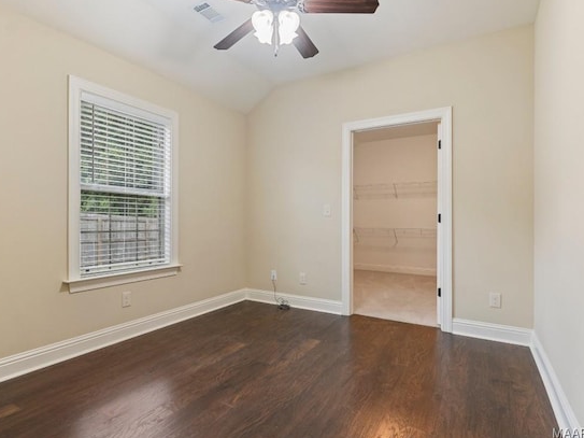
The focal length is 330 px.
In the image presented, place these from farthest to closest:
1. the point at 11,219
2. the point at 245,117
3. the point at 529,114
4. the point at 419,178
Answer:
the point at 419,178 → the point at 245,117 → the point at 529,114 → the point at 11,219

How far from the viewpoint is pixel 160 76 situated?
3.18 meters

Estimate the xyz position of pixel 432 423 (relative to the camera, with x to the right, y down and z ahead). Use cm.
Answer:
(73, 107, 177)

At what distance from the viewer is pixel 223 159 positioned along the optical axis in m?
3.98

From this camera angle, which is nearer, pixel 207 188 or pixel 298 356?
pixel 298 356

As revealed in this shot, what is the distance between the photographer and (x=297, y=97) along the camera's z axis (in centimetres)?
398

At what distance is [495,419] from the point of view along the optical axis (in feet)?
5.98

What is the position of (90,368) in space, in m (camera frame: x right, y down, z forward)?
(-1.43, 1.06, 2.29)

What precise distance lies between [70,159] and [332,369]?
2.50 metres

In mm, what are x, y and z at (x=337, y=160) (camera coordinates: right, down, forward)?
(502, -655, 3733)

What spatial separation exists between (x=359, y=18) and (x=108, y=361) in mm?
3410

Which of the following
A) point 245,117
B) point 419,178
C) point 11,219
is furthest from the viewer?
point 419,178

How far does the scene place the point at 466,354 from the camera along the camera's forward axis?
2668 mm

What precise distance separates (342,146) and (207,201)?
65.2 inches

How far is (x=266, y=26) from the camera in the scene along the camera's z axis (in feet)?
6.95

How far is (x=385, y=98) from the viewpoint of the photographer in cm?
348

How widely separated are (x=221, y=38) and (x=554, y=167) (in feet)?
9.31

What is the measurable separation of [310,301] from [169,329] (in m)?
1.59

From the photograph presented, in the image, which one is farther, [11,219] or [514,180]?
[514,180]

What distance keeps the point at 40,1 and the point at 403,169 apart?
5691 mm

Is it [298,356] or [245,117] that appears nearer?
[298,356]

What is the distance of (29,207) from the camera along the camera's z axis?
7.32 feet

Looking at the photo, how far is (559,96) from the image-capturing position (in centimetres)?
204
